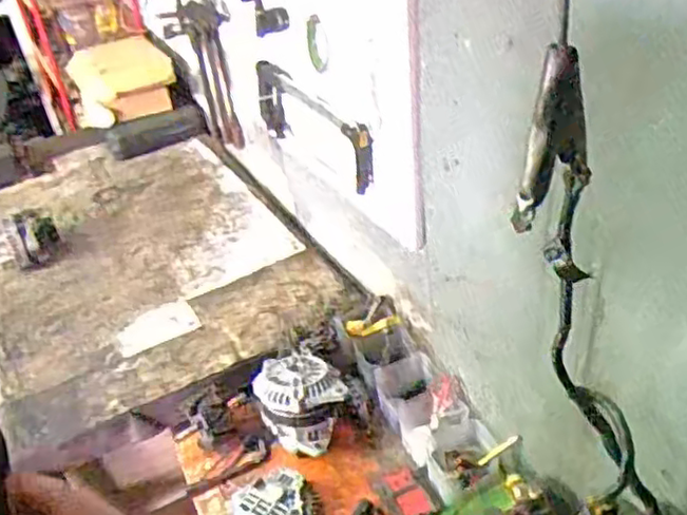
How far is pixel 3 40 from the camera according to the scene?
7.872ft

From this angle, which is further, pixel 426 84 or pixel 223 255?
pixel 223 255

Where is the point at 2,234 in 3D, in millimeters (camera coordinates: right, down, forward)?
(-754, -50, 1588)

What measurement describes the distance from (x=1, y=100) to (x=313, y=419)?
1916mm

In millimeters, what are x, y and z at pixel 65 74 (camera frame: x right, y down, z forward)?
(-834, -550, 2157)

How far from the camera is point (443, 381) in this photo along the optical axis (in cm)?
125.9

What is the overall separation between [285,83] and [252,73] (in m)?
0.09

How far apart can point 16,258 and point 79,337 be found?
31.9cm

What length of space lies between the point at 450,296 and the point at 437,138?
0.30 meters

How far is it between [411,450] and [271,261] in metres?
0.57

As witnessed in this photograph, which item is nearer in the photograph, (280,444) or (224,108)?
(280,444)

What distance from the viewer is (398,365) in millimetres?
1321

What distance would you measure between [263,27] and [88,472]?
83.6 centimetres

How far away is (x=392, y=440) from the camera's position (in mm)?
1235

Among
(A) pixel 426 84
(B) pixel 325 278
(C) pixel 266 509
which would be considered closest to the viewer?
(A) pixel 426 84

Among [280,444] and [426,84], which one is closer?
[426,84]

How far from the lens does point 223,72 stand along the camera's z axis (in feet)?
4.99

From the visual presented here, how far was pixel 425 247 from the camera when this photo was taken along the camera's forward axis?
1205 mm

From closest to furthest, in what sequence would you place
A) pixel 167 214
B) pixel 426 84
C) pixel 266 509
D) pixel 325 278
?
pixel 426 84, pixel 266 509, pixel 325 278, pixel 167 214

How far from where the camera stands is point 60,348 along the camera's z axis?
4.661ft

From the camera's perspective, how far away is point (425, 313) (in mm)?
1300

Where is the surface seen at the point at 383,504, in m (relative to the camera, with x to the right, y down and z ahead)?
(0.067, 0.412, 1.196)

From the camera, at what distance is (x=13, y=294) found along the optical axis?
161.4 centimetres
